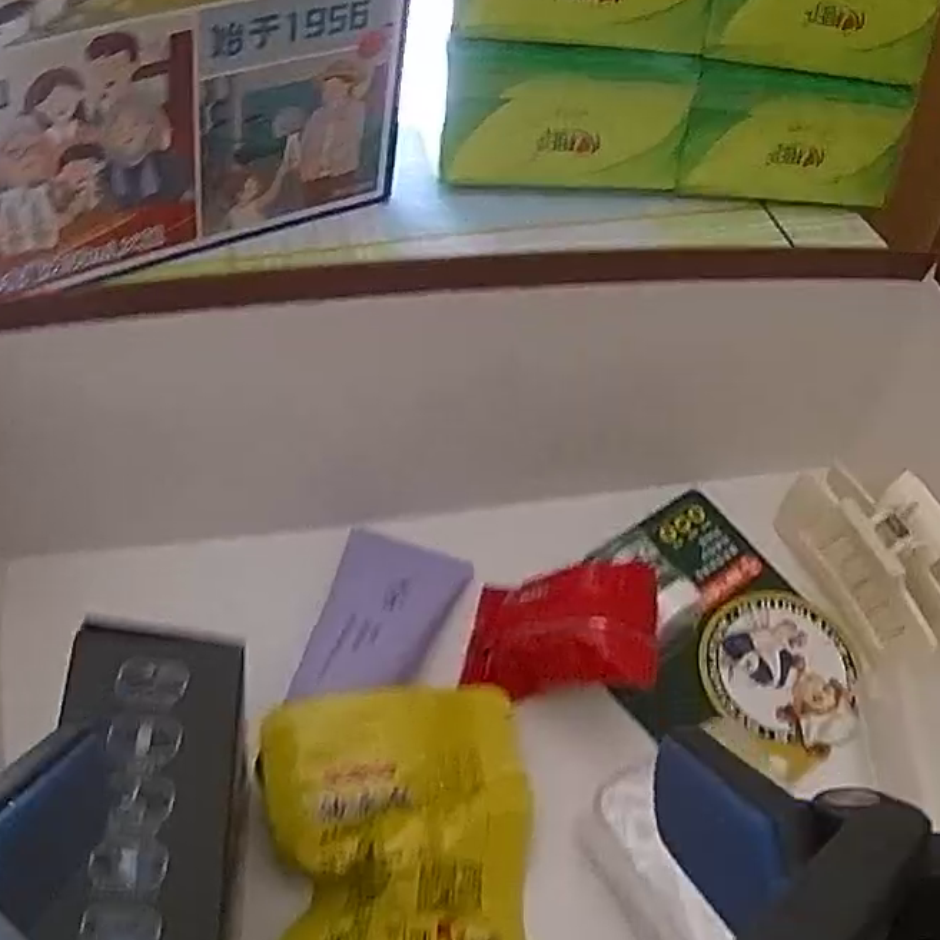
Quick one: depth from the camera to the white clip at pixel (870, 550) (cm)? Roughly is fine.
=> About 35 centimetres
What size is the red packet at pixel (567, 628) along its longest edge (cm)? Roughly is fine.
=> About 6 centimetres
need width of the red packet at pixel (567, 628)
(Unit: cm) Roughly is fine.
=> About 4 centimetres
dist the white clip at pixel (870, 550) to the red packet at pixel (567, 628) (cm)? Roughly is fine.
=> About 12 centimetres
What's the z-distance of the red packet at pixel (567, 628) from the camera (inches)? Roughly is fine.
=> About 13 inches
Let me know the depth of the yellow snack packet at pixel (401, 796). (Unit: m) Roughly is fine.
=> About 0.29 metres
